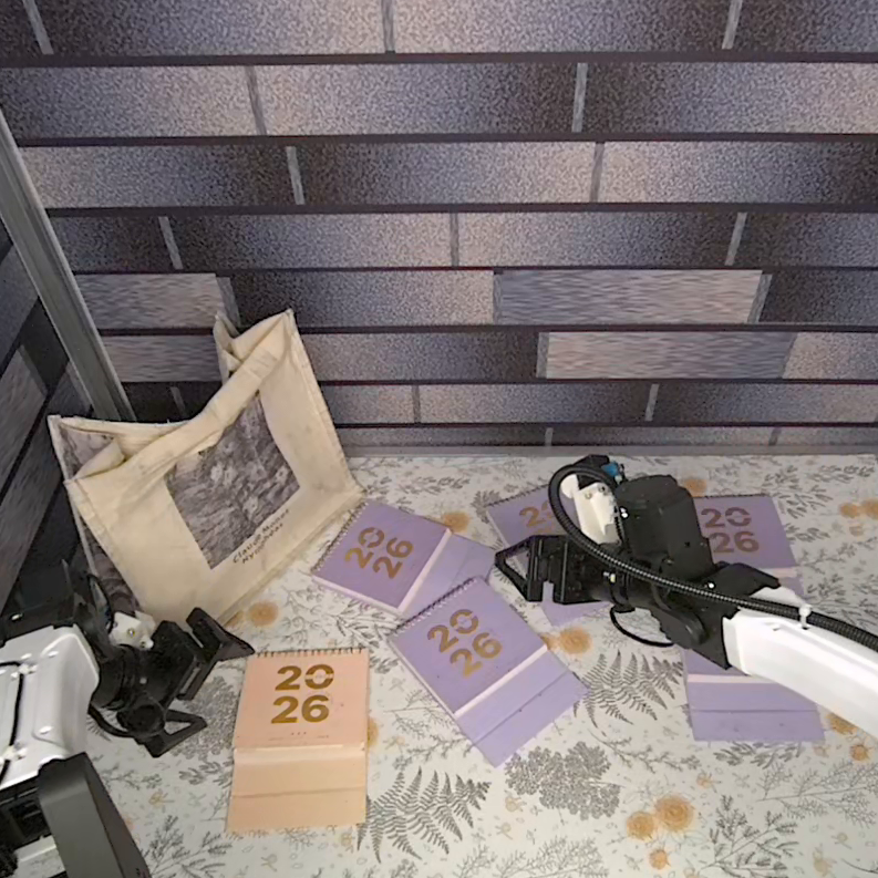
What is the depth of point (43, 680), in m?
0.547
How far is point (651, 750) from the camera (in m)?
0.936
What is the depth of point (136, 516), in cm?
88.2
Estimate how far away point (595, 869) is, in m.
0.849
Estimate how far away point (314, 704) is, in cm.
95.0
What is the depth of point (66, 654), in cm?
58.4
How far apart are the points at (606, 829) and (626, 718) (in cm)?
13.8
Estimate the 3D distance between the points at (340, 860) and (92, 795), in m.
0.458
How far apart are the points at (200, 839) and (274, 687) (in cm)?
18.3
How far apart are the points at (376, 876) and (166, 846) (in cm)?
23.2
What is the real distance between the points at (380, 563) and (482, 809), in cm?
36.0
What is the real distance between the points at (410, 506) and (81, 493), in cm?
47.4
